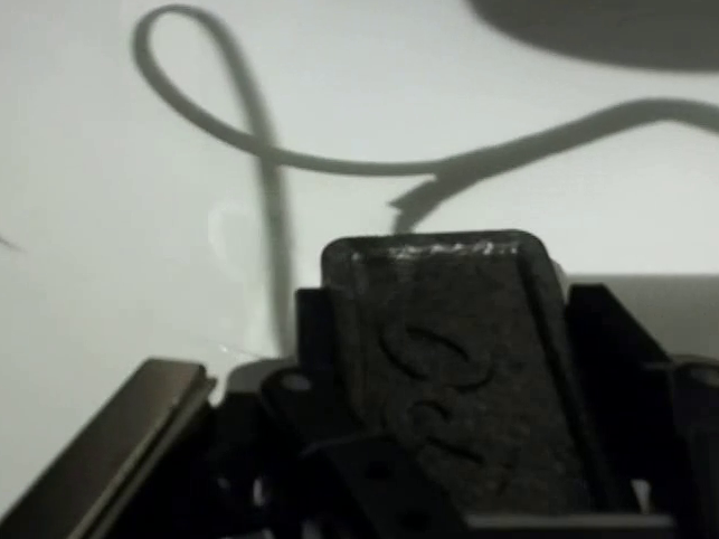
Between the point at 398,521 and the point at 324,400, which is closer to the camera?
the point at 398,521

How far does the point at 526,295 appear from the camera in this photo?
16.0 cm

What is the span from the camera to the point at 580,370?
16.1cm

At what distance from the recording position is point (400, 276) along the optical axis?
163 millimetres

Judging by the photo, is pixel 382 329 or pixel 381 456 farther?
pixel 382 329

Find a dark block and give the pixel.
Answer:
(461, 389)

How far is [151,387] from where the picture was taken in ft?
0.381

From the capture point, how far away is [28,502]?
0.093 metres

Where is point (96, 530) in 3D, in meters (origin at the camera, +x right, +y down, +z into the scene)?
(-0.029, 0.029, 0.090)

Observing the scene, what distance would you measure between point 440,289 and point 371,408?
3.1 cm

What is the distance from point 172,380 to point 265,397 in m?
0.014

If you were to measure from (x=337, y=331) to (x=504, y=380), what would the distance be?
0.101ft

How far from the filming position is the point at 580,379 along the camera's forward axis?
0.512 ft

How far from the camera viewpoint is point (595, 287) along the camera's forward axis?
164 millimetres

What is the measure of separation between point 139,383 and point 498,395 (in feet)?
0.203

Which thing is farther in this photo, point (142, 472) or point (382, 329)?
point (382, 329)

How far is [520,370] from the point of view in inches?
5.82

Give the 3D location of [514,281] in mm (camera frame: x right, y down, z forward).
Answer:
(30, 2, 163)
